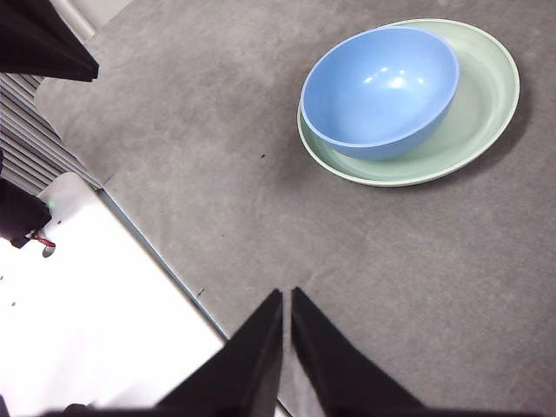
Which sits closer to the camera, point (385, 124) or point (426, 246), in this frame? point (426, 246)
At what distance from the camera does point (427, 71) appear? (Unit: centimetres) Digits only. 36.4
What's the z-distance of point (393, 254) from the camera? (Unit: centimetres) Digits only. 32.5
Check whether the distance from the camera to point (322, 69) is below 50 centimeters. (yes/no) Yes.
